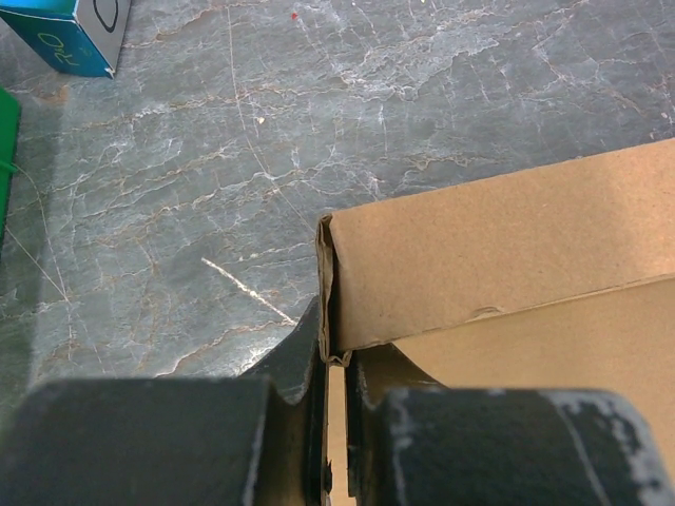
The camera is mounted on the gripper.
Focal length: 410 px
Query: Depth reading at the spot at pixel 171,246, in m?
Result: 0.223
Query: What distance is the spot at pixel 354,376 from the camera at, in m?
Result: 0.086
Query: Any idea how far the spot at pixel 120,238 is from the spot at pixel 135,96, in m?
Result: 0.086
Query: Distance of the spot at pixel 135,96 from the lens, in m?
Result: 0.240
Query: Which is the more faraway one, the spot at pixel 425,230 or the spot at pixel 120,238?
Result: spot at pixel 120,238
